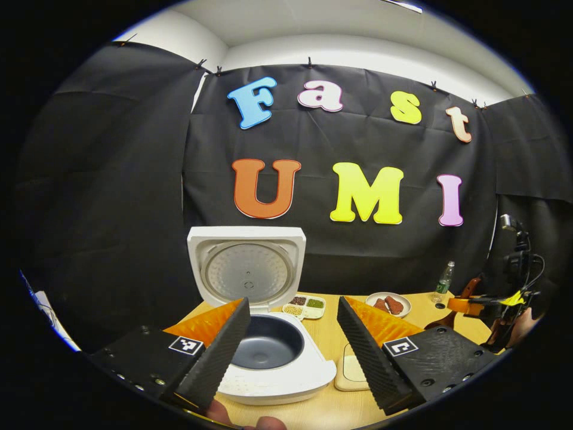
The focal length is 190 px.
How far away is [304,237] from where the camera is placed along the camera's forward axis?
36.5cm

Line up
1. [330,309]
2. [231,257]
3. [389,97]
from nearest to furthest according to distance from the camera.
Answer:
[231,257] → [330,309] → [389,97]

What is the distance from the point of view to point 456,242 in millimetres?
667

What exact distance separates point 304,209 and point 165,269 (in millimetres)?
714

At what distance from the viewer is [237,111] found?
81.4 centimetres

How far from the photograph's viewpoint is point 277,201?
33.21 inches

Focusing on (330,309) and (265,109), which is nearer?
(330,309)

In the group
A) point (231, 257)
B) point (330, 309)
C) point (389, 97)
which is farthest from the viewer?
point (389, 97)

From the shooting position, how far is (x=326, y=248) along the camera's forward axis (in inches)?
32.44

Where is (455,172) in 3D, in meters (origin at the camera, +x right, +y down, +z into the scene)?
(0.869, -0.261, 0.673)

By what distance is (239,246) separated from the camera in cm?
33.9

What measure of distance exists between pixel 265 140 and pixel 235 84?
1.508 ft

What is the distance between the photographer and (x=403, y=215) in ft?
2.553

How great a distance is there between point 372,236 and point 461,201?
553mm

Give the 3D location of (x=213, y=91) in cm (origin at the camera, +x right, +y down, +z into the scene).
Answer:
(-41.7, -76.9, 78.7)

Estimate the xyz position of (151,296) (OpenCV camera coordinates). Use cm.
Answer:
(-61.0, 40.0, 61.2)

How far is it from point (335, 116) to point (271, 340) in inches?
40.14

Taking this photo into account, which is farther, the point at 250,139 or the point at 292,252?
the point at 250,139

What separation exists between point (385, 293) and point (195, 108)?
4.512ft

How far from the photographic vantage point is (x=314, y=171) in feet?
2.707

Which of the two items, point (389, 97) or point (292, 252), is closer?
point (292, 252)

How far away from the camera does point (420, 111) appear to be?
0.688 metres

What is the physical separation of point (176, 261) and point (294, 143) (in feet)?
2.742
